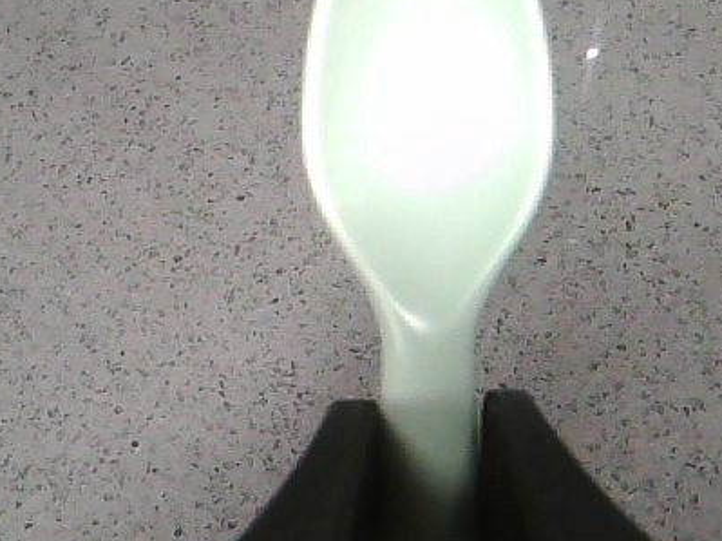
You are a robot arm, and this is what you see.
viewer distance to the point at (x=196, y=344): 0.324m.
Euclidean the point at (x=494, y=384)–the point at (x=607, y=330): 0.043m.
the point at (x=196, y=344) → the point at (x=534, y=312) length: 0.120m.
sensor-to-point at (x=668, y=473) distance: 0.283m.
